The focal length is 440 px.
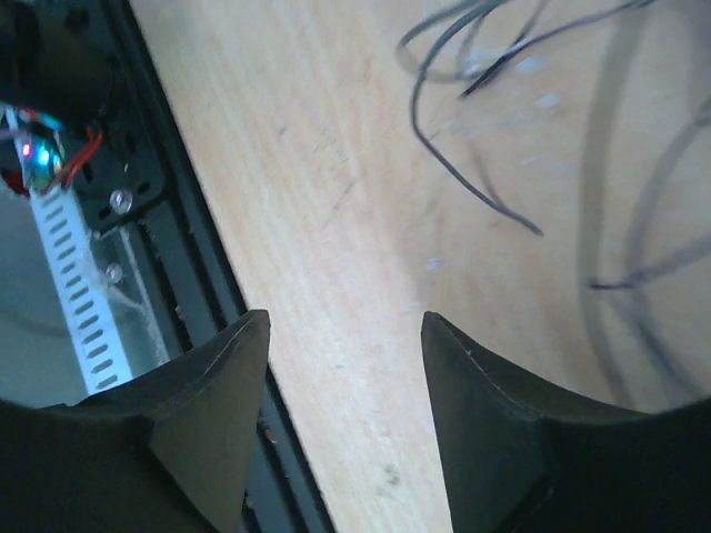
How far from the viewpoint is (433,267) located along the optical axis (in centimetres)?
24.4

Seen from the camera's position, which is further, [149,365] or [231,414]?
[149,365]

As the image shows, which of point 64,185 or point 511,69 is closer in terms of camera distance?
point 511,69

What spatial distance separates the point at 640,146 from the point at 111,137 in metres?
0.322

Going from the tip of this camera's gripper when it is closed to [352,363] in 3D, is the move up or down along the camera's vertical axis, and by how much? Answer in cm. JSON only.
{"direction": "down", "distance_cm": 3.6}

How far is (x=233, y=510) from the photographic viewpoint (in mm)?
103

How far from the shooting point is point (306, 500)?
253 millimetres

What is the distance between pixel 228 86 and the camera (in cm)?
29.1

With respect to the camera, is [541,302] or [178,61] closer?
[541,302]

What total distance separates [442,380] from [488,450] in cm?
3.6

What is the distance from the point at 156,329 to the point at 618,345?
27.1cm

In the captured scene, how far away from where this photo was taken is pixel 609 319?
21.8 cm

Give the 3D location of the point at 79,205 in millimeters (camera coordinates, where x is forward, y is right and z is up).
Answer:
(308, -199, 45)

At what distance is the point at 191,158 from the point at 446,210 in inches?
6.87

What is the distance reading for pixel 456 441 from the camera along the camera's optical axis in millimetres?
103

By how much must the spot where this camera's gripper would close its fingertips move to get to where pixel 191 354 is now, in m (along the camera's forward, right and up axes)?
(-0.050, -0.032, -0.002)

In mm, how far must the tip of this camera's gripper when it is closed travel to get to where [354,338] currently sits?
106

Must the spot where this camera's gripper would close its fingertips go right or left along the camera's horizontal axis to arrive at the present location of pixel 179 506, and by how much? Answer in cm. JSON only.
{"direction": "left", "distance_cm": 2.4}

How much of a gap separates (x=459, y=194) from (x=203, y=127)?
0.581 ft

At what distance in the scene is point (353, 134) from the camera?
0.863 ft

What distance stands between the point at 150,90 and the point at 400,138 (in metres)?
0.184

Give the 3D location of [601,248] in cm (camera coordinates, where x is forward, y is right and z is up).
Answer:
(22.1, 12.4, 1.1)

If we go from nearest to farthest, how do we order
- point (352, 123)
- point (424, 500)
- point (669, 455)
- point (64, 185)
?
point (669, 455) → point (424, 500) → point (352, 123) → point (64, 185)

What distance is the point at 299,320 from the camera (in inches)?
10.36

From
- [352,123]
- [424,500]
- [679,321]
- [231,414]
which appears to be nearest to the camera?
[231,414]

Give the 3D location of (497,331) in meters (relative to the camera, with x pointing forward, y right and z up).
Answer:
(0.232, 0.074, -0.033)

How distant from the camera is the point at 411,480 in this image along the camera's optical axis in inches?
9.37
